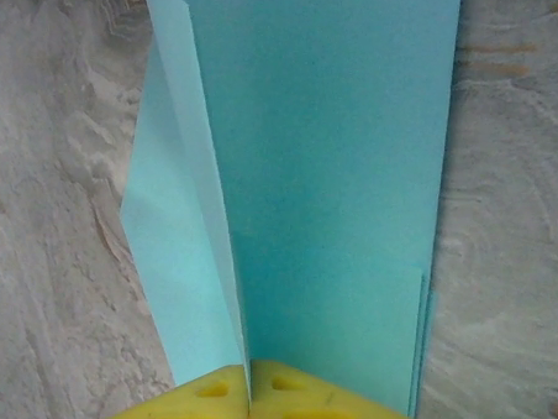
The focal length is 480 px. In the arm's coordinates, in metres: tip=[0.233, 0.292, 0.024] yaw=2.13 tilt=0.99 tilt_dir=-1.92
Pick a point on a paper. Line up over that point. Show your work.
Paper: pixel (305, 24)
Going straight down, the gripper lands at: (279, 383)
Gap right in the image ≈ 0.017 m
Gap up in the image ≈ 0.074 m
Image right, in the arm's axes = (cos(yaw), sin(yaw)) = (cos(2.13), sin(2.13)) = (-0.531, 0.848)
Image up, in the arm's axes = (-sin(yaw), cos(yaw)) = (-0.848, -0.531)
Move = gap right · image right + gap up · image up = 0.017 · (-0.531, 0.848) + 0.074 · (-0.848, -0.531) = (-0.072, -0.025) m
Goal = tip + move = (0.233, 0.292) + (-0.072, -0.025) = (0.161, 0.267) m
Distance to move = √((-0.072)² + (-0.025)²) = 0.076 m
Already lined up (within 0.02 m)? 0.076 ≥ 0.02, so no
